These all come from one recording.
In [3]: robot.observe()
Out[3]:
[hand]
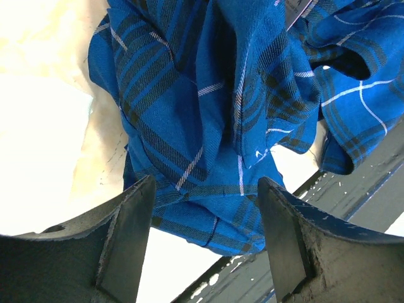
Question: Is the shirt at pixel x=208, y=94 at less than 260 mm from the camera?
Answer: Yes

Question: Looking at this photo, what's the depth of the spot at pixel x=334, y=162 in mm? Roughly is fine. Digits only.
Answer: 243

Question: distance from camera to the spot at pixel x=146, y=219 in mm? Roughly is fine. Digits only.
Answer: 130

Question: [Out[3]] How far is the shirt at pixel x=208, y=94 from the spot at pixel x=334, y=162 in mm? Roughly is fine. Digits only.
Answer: 171

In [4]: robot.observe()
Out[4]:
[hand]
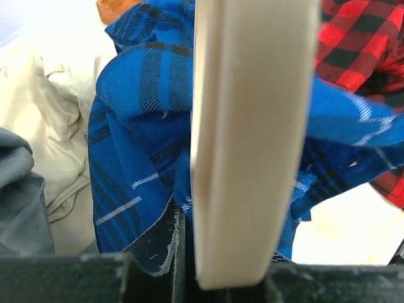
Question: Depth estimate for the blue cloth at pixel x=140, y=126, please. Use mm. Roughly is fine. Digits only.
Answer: 167

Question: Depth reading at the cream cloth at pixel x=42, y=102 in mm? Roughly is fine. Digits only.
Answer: 461

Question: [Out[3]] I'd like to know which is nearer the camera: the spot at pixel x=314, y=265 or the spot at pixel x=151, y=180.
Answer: spot at pixel x=314, y=265

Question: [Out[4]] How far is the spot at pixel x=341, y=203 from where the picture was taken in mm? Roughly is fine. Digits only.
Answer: 490

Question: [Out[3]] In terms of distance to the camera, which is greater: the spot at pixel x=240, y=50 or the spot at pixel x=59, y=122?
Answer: spot at pixel x=59, y=122

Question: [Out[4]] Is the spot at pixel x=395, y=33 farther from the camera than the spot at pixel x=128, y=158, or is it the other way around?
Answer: spot at pixel x=395, y=33

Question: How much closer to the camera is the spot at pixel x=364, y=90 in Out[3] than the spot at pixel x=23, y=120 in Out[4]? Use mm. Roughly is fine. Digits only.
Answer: 218

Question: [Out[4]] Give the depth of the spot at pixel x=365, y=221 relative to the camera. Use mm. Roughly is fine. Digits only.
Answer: 480

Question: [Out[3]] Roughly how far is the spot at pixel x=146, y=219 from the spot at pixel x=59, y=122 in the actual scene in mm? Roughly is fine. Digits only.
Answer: 99

